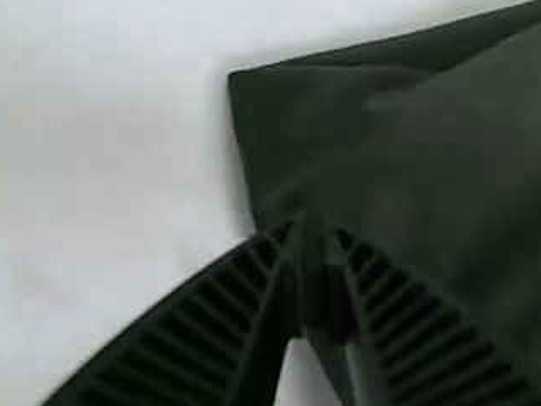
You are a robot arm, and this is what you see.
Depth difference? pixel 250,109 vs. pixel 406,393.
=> 0.070 m.
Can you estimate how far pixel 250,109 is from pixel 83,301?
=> 0.062 m.
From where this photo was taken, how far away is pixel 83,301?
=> 0.186 m.
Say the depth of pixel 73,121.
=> 0.170 m.
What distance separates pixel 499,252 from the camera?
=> 0.161 m.
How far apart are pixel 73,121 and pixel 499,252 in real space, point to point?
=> 0.095 m.
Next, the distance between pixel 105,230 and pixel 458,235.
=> 0.079 m.
